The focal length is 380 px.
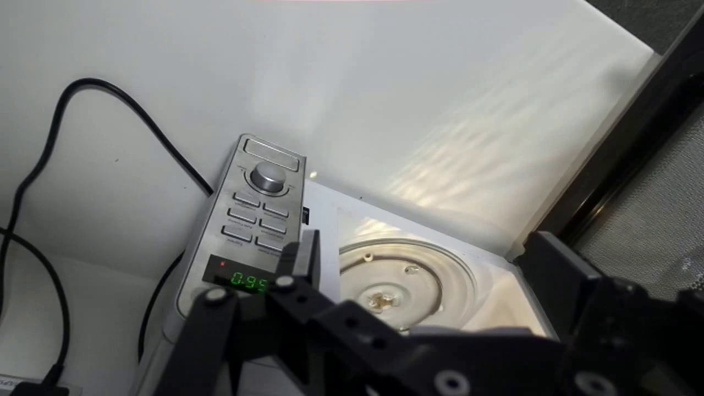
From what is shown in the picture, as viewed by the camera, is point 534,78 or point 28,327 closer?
point 534,78

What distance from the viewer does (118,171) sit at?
1.497ft

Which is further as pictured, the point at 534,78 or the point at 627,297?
the point at 534,78

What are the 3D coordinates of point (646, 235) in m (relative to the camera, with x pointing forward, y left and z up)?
(0.395, -0.314, -0.039)

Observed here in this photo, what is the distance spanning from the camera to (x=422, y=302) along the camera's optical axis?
565mm

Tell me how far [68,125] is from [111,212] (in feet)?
0.407

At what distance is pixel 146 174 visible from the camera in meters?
0.461

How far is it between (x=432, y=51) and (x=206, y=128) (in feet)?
0.853

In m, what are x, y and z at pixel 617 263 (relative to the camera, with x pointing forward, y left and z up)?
(0.421, -0.303, -0.073)

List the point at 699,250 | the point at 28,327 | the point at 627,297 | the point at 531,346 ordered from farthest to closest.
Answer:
the point at 28,327
the point at 699,250
the point at 627,297
the point at 531,346

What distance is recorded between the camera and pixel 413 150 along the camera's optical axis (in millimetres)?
457

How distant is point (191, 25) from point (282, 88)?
0.337ft

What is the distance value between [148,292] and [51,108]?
28.5 centimetres

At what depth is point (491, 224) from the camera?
0.536 m

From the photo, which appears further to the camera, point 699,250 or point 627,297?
point 699,250

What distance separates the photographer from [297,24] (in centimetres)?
36.6

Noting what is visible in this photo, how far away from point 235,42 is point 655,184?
457 millimetres

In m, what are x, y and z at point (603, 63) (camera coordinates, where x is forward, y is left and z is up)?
(0.401, -0.273, 0.143)

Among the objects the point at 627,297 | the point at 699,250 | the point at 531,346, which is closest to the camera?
the point at 531,346

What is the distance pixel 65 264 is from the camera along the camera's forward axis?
528 millimetres

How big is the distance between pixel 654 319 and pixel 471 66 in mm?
340

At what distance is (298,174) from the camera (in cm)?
40.5

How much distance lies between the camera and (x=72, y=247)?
1.722 ft
